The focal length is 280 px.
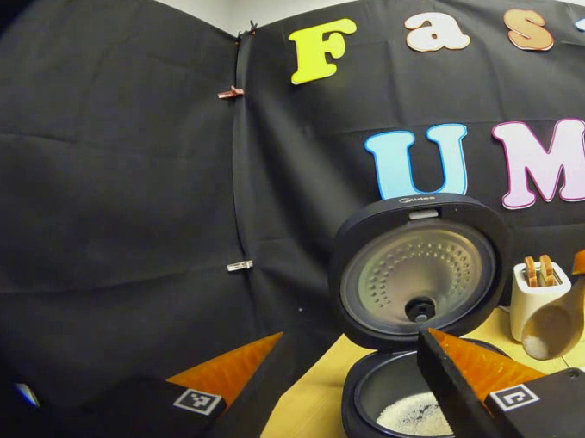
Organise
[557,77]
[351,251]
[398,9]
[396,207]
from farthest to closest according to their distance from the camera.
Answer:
[398,9] → [557,77] → [351,251] → [396,207]

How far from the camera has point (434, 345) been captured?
109 mm

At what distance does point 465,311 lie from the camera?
0.32 metres

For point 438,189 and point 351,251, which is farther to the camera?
point 438,189

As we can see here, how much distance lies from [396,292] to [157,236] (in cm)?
67.6

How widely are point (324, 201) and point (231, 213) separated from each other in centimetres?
34.7

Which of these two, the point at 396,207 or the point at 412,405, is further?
the point at 412,405

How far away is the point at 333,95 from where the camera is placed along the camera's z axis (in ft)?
2.82

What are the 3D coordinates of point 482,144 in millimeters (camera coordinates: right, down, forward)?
(569, -258, 661)

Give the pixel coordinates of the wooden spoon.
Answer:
(559, 320)

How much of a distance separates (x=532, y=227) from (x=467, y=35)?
0.80 meters

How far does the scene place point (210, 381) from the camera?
0.307 ft

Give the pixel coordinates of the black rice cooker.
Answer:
[405,419]

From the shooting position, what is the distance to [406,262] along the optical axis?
314 millimetres

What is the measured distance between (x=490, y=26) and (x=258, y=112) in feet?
3.21

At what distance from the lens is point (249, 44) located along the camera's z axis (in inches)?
39.54

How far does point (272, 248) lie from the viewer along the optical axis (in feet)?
3.31

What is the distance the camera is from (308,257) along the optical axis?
95.6 cm

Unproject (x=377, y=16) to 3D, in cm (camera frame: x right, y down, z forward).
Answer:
(27.3, -89.1, 75.1)
